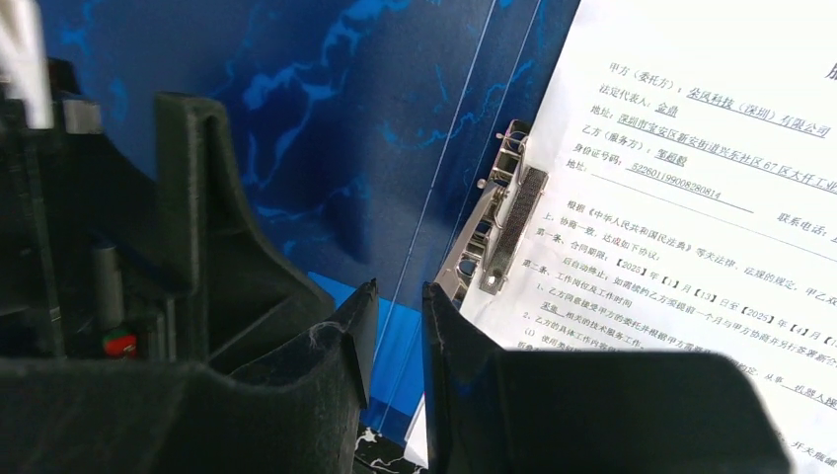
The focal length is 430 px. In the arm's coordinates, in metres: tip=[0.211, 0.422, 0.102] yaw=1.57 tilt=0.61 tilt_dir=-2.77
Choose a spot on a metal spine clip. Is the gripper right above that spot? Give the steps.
Metal spine clip: pixel (469, 251)
Where the gripper would land: (441, 227)
Offset right in the picture ≈ 0.016 m
Offset up in the picture ≈ -0.009 m
Picture right, in the arm's axes = (cos(yaw), sin(yaw)) = (cos(1.57), sin(1.57)) = (0.001, 1.000)
Picture up, in the arm's axes = (-sin(yaw), cos(yaw)) = (-1.000, 0.001)
Move = offset right * picture right + offset up * picture up = 0.016 * (0.001, 1.000) + (-0.009) * (-1.000, 0.001) = (0.009, 0.016) m
New position = tip + move = (0.211, 0.422) + (0.009, 0.016) = (0.220, 0.438) m
Distance to move = sqrt(0.009^2 + 0.016^2) = 0.018 m
Lined up (within 0.02 m)? 0.018 < 0.02, so yes
